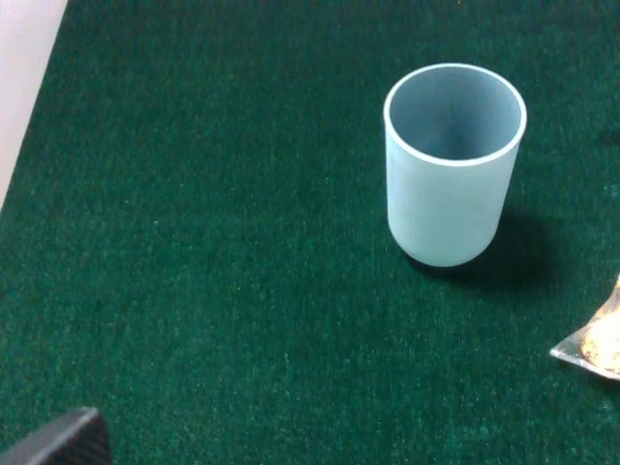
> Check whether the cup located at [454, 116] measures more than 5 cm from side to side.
yes
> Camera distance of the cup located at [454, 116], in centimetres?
40.0
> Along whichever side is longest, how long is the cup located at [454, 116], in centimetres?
11.3
